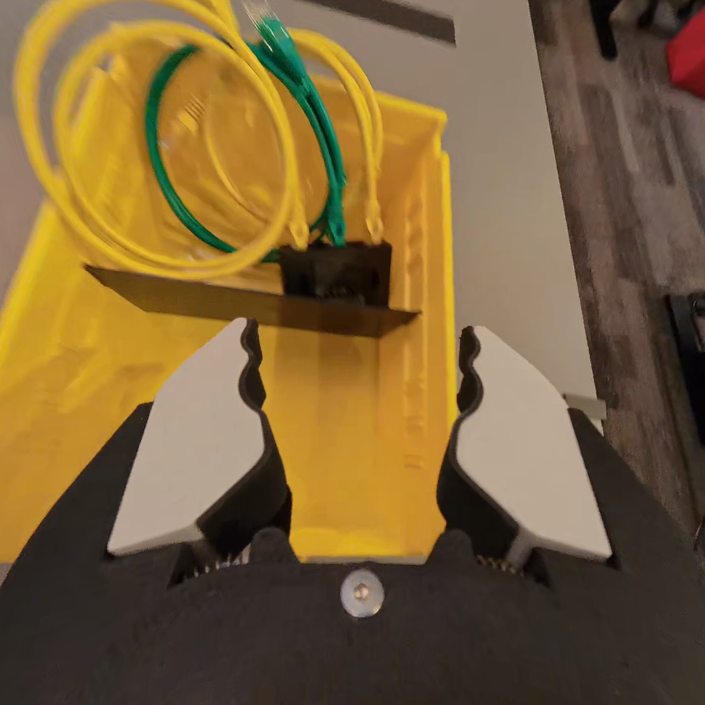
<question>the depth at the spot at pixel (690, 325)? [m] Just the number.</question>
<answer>1.284</answer>
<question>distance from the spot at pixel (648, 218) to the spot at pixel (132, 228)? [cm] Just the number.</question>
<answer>188.4</answer>
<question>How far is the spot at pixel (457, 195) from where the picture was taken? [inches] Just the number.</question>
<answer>14.3</answer>
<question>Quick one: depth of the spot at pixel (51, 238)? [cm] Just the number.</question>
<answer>17.3</answer>
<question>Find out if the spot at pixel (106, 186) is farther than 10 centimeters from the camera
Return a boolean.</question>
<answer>True</answer>
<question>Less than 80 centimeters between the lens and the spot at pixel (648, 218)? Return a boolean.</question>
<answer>False</answer>
